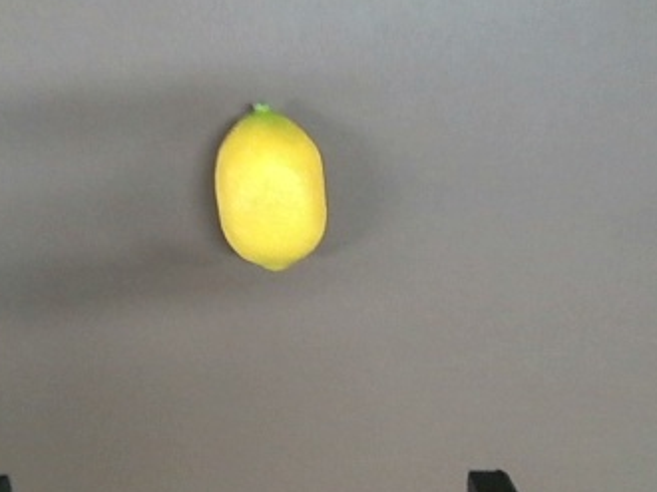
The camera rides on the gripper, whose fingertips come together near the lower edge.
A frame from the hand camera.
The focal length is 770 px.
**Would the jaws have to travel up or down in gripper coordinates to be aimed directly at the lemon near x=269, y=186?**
Up.

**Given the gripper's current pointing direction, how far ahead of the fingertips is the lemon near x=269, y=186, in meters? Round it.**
Roughly 0.25 m.

